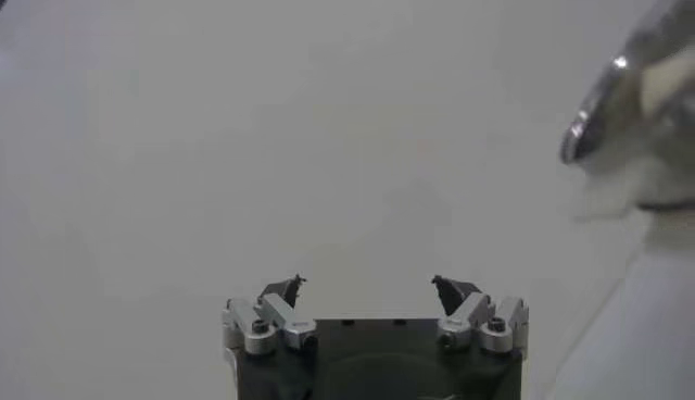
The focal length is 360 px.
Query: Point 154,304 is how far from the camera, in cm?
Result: about 58.9 cm
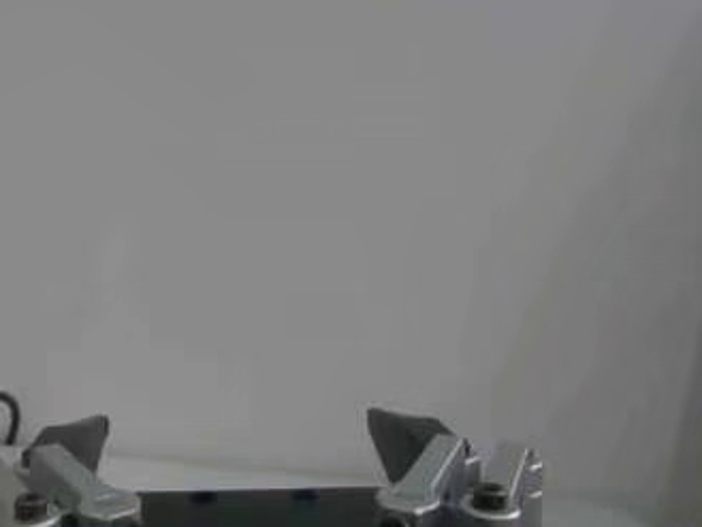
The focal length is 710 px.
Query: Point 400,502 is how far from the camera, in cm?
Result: about 15.9 cm
